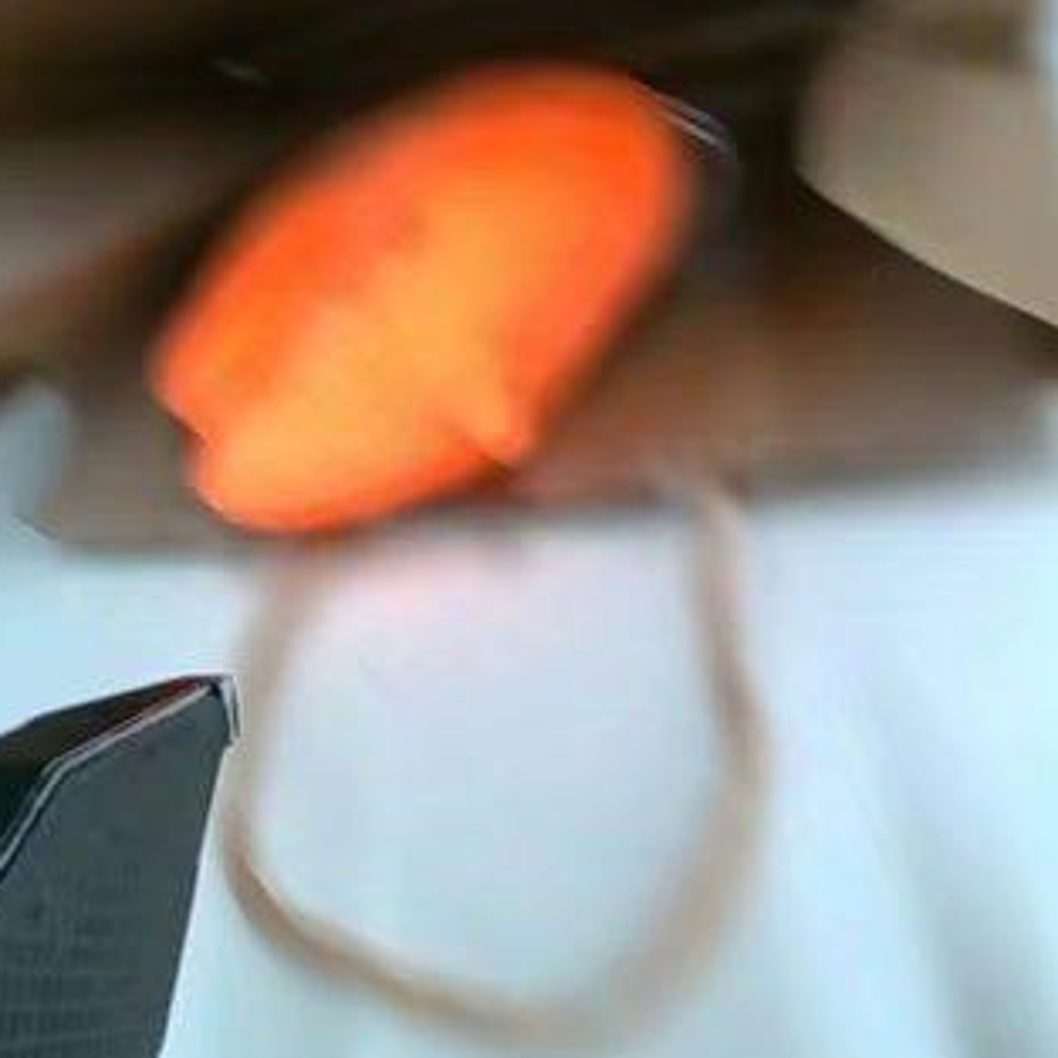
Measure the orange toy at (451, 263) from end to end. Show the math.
True size ≈ 11.2 cm
Endpoints: (219, 514), (624, 78)
Size in the image = sqrt((624 - 219)^2 + (514 - 78)^2) = 595 px
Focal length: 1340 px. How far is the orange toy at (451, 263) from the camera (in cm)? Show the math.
Depth = focal length * true size / size in the image = 1340 * 11.2 / 595 = 25.2 cm
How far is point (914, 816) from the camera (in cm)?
17.5
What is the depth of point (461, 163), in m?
0.243
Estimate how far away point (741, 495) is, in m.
0.226
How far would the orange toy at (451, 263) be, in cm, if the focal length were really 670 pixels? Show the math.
Depth = focal length * true size / size in the image = 670 * 11.2 / 595 = 12.6 cm
